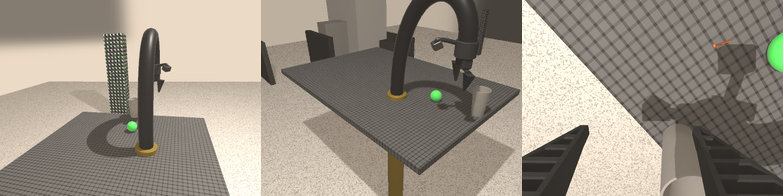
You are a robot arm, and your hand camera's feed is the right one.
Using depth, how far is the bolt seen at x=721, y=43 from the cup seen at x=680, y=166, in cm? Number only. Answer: 15.7
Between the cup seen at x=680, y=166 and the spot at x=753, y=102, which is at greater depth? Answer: spot at x=753, y=102
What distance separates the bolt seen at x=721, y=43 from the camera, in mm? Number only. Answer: 280
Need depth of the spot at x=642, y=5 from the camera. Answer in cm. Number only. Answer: 26.2
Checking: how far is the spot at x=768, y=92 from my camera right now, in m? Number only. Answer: 0.315
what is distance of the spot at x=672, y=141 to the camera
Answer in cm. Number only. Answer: 29.4
